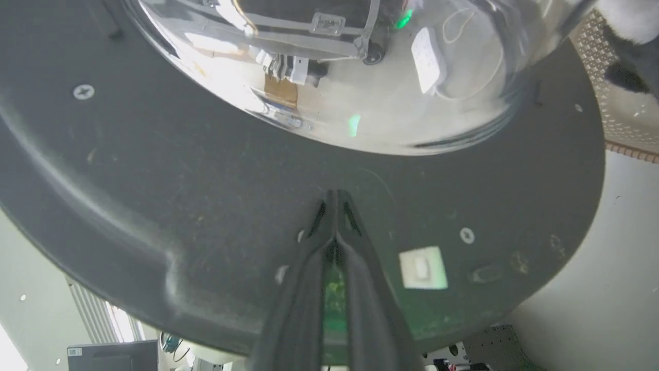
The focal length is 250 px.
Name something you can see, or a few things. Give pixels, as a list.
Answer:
- glass bowl (334,78)
- black-and-white plush toy (633,46)

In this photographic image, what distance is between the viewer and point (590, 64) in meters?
0.362

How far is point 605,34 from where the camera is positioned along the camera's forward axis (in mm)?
337
